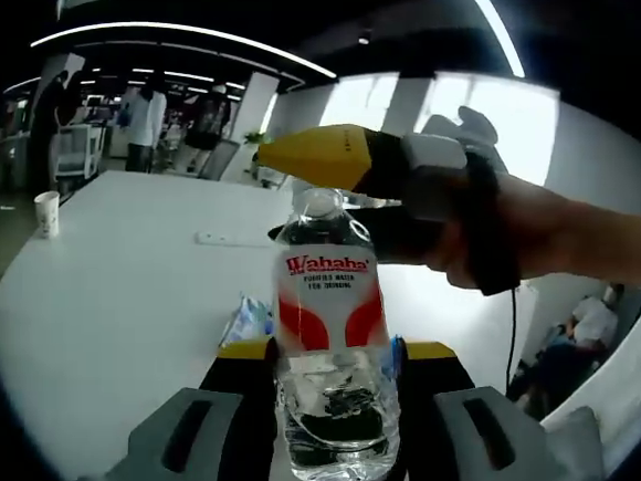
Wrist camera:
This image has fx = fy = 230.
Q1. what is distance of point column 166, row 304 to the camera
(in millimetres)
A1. 276 millimeters

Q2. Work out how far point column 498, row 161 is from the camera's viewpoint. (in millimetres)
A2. 128 millimeters

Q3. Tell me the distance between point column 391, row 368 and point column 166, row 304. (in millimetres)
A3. 319 millimeters

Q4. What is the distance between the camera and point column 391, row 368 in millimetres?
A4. 86 millimeters

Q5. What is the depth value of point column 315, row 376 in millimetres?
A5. 82 millimeters

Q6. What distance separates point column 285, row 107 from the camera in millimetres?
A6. 5221 millimeters

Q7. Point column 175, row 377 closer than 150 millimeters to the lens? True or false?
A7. false

